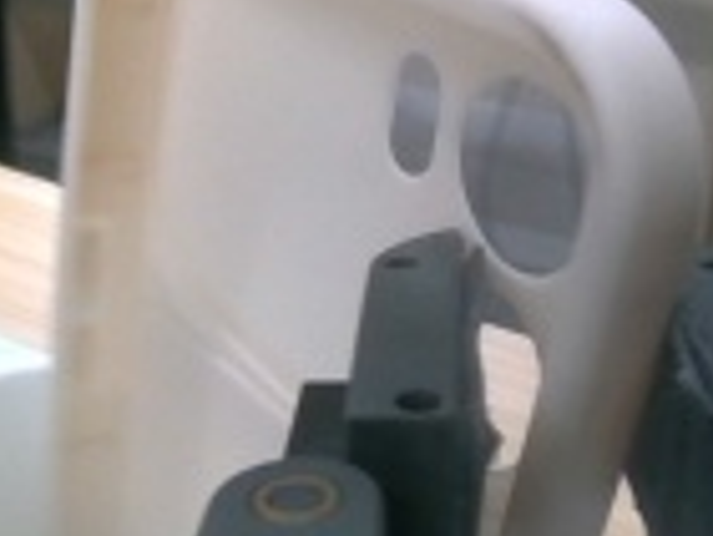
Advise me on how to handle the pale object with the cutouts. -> Grip its edge gently
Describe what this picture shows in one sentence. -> A blurry close-up shows dark gripper parts in front of a pale, hollow case with rounded cutouts, with light wood visible behind it.
Camera distance of the case at x=219, y=285, in cm? Roughly is fine. -> Roughly 16 centimeters.
Work out how far the spot at pixel x=584, y=144 is from the camera's viewpoint. (in cm) Roughly is fine. -> Roughly 8 centimeters.
checking depth order, the spot at pixel x=164, y=452 or the spot at pixel x=346, y=22 nearer the camera? -> The spot at pixel x=346, y=22.
Tell me the distance from the viewpoint to the spot at pixel x=204, y=432. (in cm) Roughly is fine. -> Roughly 16 centimeters.
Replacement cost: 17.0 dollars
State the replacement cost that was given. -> The replacement cost is 17.0 dollars.
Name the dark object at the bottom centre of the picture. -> Part of a robot gripper
